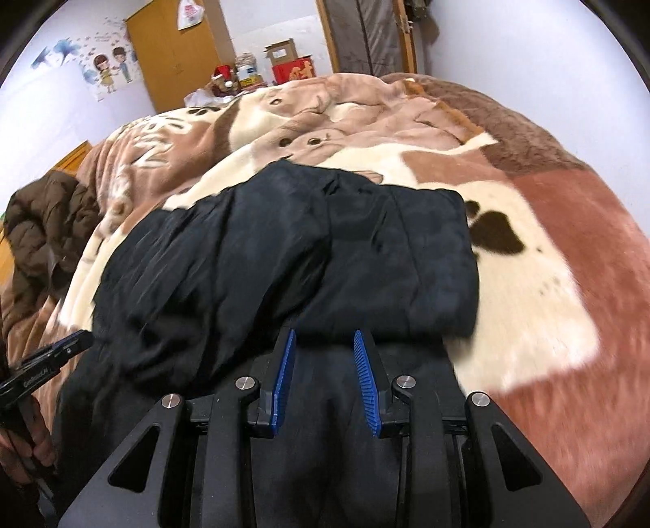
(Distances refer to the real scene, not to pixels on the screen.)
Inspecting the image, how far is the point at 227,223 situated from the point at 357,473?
227 mm

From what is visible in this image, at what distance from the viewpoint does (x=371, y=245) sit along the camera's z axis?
8.00 inches

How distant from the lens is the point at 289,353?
0.09 metres

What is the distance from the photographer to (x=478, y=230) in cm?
24.8

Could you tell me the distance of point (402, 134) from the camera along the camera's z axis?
45.2cm

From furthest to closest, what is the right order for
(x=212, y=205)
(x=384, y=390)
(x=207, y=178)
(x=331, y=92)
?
(x=331, y=92)
(x=207, y=178)
(x=212, y=205)
(x=384, y=390)

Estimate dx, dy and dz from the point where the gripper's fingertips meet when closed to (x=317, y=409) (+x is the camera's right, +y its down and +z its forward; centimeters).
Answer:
(-0.5, 5.6, 2.3)

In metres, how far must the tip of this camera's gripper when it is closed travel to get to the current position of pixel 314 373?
0.06

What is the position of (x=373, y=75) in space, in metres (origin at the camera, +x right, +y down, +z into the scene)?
(0.586, -2.288, 2.180)

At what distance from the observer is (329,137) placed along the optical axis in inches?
20.25

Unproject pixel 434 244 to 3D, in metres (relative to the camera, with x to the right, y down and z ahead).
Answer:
(0.098, -0.025, 0.204)

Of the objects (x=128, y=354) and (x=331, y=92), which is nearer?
(x=128, y=354)

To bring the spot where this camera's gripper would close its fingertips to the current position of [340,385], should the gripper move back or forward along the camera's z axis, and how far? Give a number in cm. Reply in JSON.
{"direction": "forward", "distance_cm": 3.3}

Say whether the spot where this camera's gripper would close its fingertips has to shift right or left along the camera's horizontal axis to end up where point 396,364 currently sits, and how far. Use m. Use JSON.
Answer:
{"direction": "right", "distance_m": 0.051}

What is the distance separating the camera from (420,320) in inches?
6.57

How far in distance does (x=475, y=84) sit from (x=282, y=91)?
1.60m

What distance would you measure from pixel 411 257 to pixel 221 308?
0.16m

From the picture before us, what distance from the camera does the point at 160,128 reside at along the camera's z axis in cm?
53.4

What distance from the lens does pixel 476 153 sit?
33.4 cm

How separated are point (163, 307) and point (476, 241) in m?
0.32

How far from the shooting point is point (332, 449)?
131mm

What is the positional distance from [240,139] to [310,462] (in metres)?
0.66

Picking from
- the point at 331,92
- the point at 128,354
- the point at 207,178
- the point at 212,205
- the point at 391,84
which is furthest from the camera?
the point at 391,84

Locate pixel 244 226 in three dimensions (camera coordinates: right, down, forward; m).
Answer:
(-0.071, -0.041, 0.214)

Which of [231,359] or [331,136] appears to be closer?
[231,359]

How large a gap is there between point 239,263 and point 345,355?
112 millimetres
